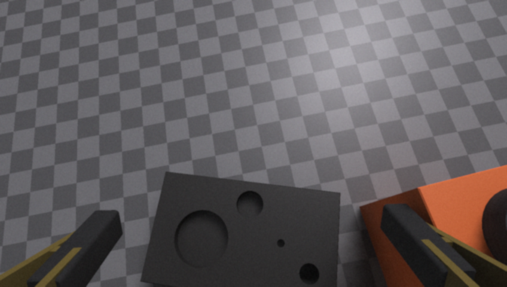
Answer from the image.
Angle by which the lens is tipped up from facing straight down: 18 deg
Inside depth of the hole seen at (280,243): 0.4 cm
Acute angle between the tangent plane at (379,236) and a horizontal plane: 90 deg
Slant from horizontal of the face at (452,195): 0 deg
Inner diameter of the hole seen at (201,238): 3.0 cm
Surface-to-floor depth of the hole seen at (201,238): 0.6 cm
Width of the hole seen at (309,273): 1.0 cm
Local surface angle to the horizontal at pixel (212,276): 0 deg
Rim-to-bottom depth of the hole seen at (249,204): 0.7 cm
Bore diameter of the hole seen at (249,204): 1.5 cm
